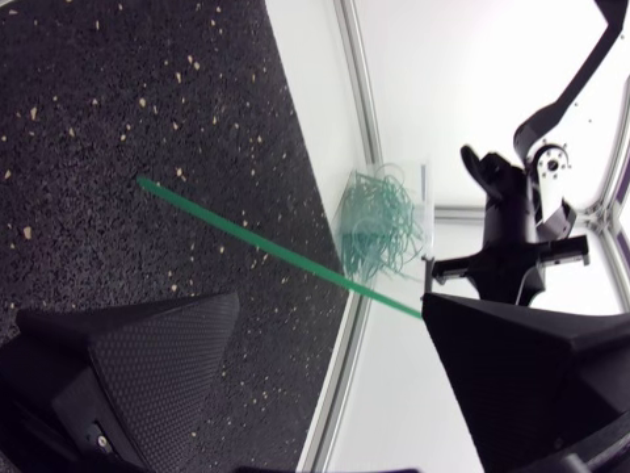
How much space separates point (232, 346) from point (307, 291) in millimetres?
170

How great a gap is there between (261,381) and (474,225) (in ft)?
2.50

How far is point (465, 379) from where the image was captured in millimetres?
68

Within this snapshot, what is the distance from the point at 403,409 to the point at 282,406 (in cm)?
31.1

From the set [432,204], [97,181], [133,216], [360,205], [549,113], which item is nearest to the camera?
[97,181]

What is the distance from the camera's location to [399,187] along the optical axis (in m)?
0.54

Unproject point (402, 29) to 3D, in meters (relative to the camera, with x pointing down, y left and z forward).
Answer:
(-0.460, -0.188, 0.527)

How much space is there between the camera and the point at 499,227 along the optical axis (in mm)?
240

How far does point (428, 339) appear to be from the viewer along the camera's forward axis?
0.61 meters

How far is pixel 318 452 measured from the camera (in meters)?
0.46

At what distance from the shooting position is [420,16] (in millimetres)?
490

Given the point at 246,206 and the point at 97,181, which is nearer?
the point at 97,181

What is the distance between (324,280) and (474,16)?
0.63 m

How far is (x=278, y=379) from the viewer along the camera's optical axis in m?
0.34

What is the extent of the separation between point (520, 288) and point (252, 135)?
0.900 ft

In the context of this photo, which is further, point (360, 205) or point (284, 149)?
point (360, 205)

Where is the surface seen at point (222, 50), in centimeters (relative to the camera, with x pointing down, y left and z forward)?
(-15.8, 8.3, 21.2)

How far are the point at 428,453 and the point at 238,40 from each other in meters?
0.70

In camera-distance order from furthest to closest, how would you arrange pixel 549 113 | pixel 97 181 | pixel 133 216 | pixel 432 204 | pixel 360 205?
1. pixel 360 205
2. pixel 432 204
3. pixel 549 113
4. pixel 133 216
5. pixel 97 181

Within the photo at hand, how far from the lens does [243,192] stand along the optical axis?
266 mm

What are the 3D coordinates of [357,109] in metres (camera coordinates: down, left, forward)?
(-0.306, -0.101, 0.670)

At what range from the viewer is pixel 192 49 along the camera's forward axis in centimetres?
18.0

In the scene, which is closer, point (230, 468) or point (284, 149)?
point (230, 468)
